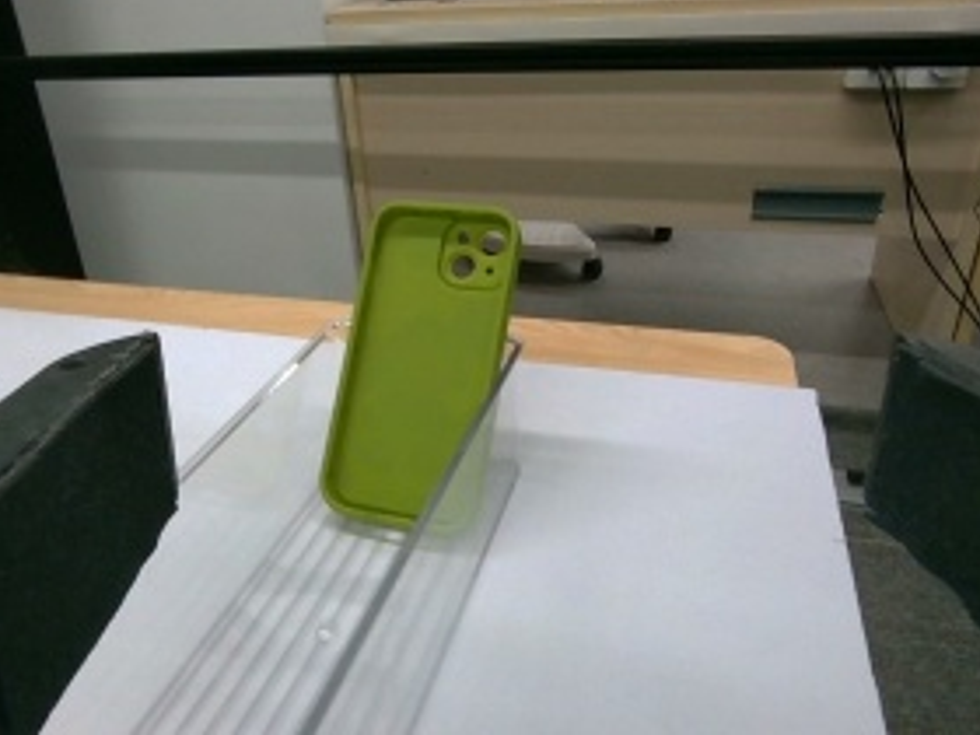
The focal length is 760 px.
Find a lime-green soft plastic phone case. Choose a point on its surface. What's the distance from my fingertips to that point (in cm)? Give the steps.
Where the fingertips would meet: pixel (509, 372), depth ≈ 11.2 cm
Lime-green soft plastic phone case: pixel (428, 334), depth ≈ 36.5 cm
Forward = object depth - fingertip depth = 36.5 - 11.2 = 25.3 cm
Right of the fingertips ≈ -1.8 cm
Down from the fingertips ≈ 0.0 cm
Distance = √(forward² + right² + down²) = √(25.3² + (-1.8)² + 0.0²) = 25.4 cm
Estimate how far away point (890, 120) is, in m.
1.245
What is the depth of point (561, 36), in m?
1.354
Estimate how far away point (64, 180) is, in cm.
184.1
